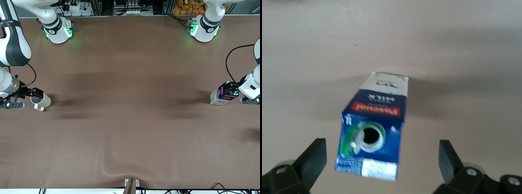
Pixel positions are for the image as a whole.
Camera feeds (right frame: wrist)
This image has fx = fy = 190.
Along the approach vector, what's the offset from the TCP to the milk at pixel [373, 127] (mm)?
41

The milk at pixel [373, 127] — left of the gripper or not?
yes

